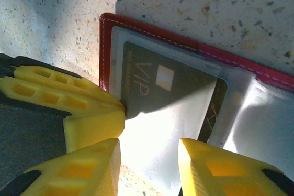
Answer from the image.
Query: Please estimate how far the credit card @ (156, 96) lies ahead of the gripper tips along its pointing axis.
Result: Depth-wise, along the approach, the credit card @ (156, 96) lies in front of the fingers by 18 mm.
